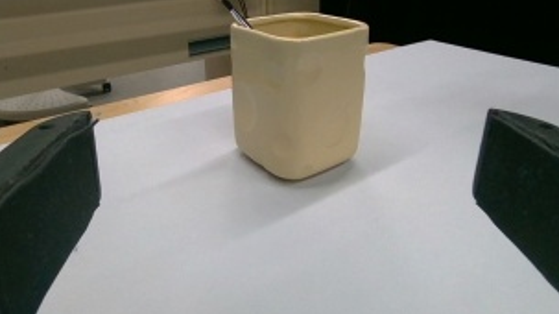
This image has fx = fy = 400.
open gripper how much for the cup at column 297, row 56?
Roughly 9.7 centimetres.
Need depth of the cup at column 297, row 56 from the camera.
Roughly 25.6 centimetres.
